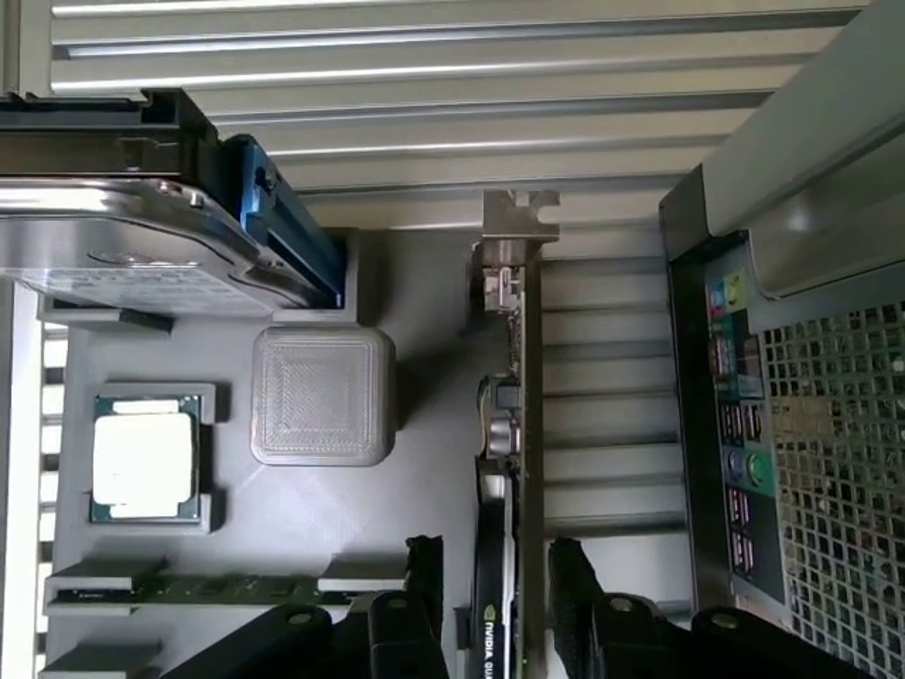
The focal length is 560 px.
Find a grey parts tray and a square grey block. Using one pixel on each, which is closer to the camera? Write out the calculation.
Grey parts tray: at (426, 326), depth: about 25.7 cm
Square grey block: at (323, 398), depth: about 11.2 cm
Depths: 11.2 < 25.7
Closer: square grey block
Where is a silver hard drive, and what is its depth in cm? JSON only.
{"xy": [129, 241], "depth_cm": 13.2}
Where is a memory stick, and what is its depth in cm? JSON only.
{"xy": [185, 586], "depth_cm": 23.3}
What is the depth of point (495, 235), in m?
0.137
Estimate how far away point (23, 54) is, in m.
0.277
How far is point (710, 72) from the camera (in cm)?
27.3
